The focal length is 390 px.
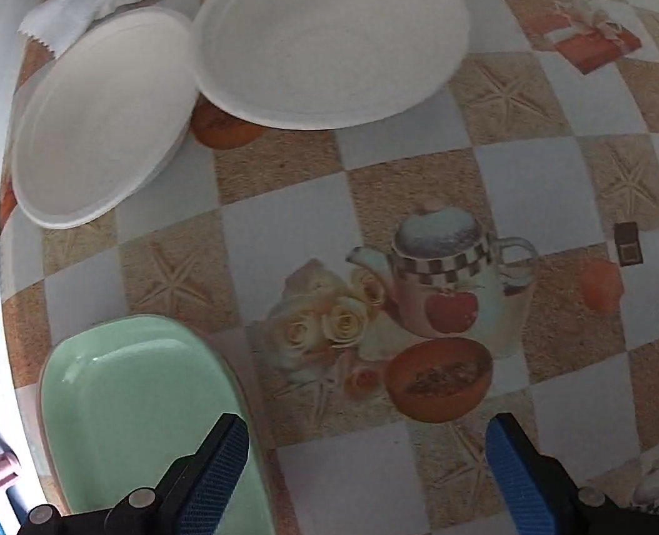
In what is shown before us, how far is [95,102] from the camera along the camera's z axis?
232 mm

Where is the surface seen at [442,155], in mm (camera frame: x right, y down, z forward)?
(65, -67, 216)

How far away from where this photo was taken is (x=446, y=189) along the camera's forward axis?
8.41 inches

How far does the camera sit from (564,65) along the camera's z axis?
0.705ft

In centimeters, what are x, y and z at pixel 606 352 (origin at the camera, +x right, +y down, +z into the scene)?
(16.8, 4.6, 18.8)

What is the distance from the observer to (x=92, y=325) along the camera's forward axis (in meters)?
0.23

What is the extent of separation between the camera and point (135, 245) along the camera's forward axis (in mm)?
230

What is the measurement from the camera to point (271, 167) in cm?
22.6

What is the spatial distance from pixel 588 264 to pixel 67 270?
34.7cm

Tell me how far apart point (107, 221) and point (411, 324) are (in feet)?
0.68

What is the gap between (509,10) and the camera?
22.6 centimetres

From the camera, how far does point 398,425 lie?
7.78 inches

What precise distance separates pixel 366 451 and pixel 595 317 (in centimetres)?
15.9

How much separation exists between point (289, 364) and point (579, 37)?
0.32 m
